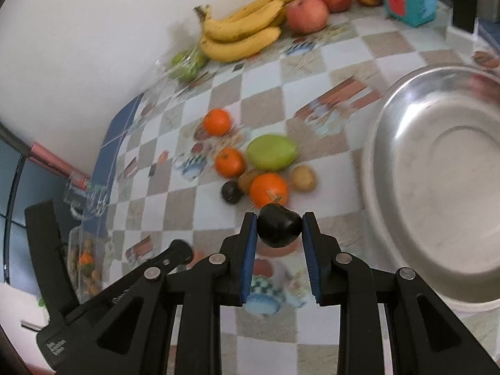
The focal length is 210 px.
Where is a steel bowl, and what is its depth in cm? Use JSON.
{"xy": [460, 168], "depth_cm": 14.8}
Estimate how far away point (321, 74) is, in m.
0.264
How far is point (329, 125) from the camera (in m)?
0.229
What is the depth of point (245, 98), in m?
0.306
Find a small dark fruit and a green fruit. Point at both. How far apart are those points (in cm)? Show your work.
Small dark fruit: at (230, 191), depth ≈ 22.3 cm
Green fruit: at (271, 151), depth ≈ 20.9 cm
Gap in the image plane ≈ 6.0 cm
Depth gap = 22.3 − 20.9 = 1.4 cm
Total distance = √(gap in the image plane² + depth gap²) = √(6.0² + 1.4²) = 6.2 cm
